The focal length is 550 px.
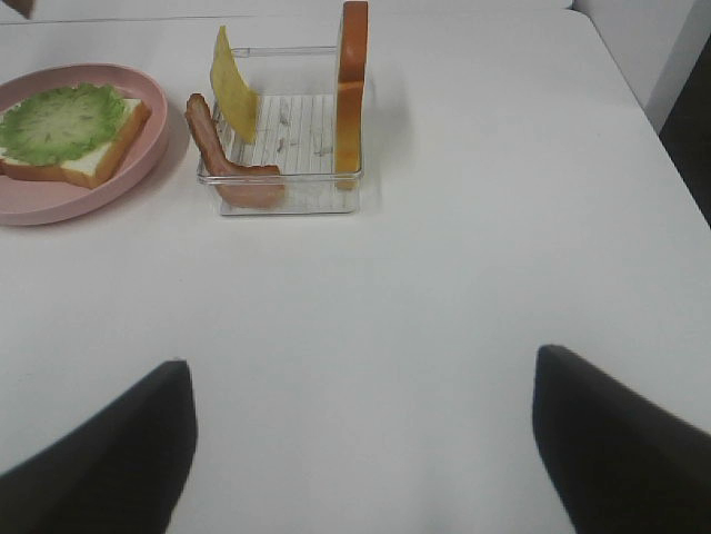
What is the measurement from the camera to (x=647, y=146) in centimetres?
51.9

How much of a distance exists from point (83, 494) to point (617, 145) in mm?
543

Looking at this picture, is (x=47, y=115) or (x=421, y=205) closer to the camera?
(x=421, y=205)

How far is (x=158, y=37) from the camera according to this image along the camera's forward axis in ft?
2.17

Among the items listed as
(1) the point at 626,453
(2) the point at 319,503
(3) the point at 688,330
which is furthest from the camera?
(3) the point at 688,330

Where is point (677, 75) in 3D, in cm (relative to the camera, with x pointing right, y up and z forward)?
(32.2, 17.1, 56.1)

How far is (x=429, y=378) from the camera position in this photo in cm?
37.3

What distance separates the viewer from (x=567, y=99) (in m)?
0.57

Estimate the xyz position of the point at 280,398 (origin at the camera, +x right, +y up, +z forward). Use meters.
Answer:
(-0.049, -0.101, 0.367)

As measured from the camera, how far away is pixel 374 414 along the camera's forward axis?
0.36m

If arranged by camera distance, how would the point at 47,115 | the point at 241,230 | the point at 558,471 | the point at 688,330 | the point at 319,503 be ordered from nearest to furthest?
1. the point at 558,471
2. the point at 319,503
3. the point at 688,330
4. the point at 241,230
5. the point at 47,115

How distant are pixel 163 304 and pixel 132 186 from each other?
0.13 meters

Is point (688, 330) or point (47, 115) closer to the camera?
point (688, 330)

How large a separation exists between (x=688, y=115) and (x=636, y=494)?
62.6 centimetres

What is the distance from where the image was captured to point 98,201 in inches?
18.43

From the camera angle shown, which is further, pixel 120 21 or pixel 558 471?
pixel 120 21

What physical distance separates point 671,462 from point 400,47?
620mm

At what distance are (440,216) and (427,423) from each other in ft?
0.60

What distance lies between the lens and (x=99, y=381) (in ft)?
1.25

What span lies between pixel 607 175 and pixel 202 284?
14.15 inches

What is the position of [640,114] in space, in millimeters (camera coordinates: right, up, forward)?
(281, 130, 551)

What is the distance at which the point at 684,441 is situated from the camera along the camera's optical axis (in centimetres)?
8.0

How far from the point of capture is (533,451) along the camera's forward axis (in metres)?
0.34
